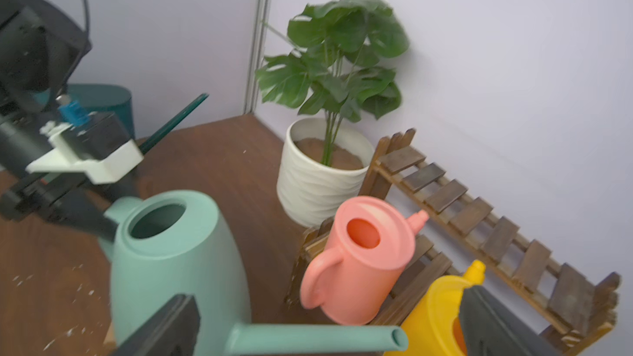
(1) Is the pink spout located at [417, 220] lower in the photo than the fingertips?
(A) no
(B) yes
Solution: A
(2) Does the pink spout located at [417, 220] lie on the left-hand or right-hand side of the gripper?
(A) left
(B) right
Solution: B
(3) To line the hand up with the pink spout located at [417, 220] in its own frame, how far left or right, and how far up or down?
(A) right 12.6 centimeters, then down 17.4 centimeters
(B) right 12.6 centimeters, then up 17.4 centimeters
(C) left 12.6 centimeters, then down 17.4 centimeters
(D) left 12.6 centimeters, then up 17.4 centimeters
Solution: A
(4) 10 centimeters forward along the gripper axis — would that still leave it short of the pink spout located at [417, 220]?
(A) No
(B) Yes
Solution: B
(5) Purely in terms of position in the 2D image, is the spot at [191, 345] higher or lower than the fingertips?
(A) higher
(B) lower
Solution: B
